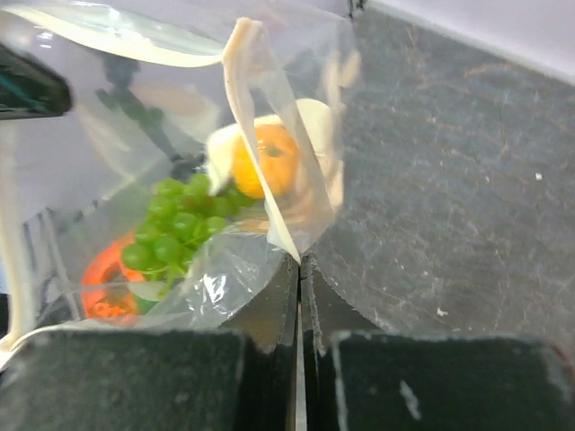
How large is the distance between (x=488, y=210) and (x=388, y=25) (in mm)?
418

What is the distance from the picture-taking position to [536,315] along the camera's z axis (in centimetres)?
36.1

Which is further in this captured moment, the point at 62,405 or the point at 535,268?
the point at 535,268

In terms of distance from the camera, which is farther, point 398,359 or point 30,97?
point 30,97

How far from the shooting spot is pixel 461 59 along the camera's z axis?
0.580 meters

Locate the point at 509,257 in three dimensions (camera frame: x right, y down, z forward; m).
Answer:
(0.236, 0.044, 0.399)

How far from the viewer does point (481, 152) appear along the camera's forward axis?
48.1 cm

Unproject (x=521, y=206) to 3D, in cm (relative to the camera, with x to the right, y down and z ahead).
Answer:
(26.4, -1.0, 42.5)

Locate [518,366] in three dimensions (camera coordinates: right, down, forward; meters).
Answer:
(0.019, 0.013, 0.031)

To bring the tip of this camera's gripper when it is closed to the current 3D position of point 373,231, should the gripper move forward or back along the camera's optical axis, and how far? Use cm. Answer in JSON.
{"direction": "forward", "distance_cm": 32.1}

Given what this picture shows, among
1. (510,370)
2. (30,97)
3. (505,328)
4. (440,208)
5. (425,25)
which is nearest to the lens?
(510,370)

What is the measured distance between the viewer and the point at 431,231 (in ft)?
1.458

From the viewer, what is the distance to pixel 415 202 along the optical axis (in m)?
0.472

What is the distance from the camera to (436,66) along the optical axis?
58.8cm

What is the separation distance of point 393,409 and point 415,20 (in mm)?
761

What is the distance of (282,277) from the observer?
0.113 m

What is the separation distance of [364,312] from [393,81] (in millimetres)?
374

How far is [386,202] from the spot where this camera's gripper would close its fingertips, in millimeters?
359

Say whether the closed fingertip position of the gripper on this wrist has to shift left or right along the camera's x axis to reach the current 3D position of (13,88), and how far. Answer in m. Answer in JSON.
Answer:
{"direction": "left", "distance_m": 0.109}

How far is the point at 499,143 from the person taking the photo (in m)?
0.478

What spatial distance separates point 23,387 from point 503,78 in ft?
2.079

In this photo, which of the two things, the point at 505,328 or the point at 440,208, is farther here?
the point at 440,208

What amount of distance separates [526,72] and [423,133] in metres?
0.172

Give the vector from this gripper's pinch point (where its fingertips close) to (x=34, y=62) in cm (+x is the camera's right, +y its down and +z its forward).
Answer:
(-10.3, -7.7, 0.5)

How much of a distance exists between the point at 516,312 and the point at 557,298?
0.041 meters

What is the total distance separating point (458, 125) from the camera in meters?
0.514

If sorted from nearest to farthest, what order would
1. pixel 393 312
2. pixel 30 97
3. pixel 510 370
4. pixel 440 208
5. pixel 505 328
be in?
pixel 510 370 < pixel 30 97 < pixel 505 328 < pixel 393 312 < pixel 440 208
